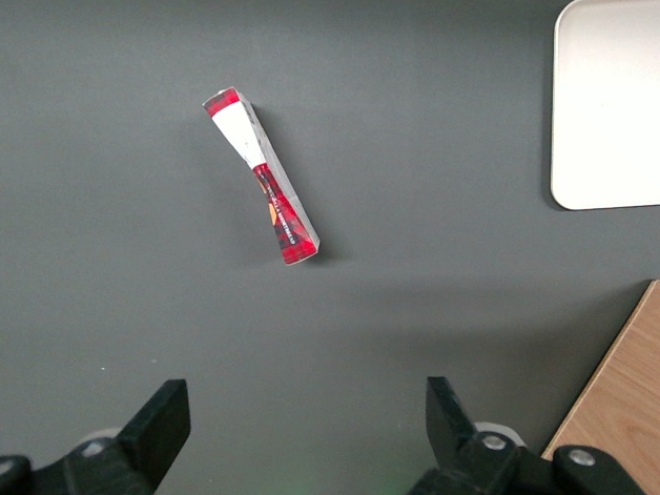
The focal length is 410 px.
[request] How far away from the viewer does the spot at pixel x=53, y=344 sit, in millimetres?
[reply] around 630 millimetres
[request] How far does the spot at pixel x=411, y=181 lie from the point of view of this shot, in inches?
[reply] around 22.3 inches
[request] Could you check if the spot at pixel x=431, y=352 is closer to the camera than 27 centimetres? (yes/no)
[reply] no
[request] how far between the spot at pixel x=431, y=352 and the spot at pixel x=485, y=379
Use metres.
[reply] around 0.094 metres
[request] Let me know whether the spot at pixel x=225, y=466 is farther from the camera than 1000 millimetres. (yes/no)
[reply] no
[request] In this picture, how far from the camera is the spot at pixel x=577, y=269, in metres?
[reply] around 0.578 metres
